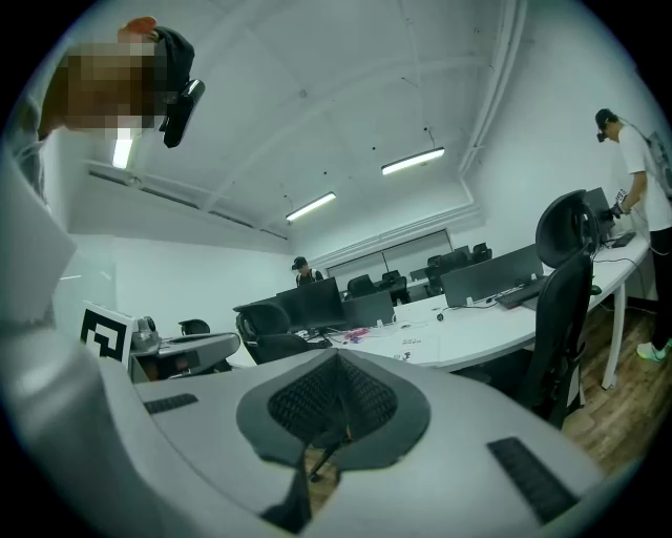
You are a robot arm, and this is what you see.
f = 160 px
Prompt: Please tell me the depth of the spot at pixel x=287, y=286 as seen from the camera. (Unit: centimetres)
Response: Depth: 418.7 cm.

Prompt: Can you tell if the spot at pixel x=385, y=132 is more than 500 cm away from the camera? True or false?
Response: False

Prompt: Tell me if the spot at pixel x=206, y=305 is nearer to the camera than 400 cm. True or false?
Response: True

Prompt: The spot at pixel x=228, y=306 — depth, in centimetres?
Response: It's roughly 255.7 cm from the lens.

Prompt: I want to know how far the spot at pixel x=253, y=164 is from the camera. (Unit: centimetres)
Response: About 230.6 cm.

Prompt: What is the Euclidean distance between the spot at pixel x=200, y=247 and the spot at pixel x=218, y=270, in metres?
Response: About 0.573 m, straight-line.

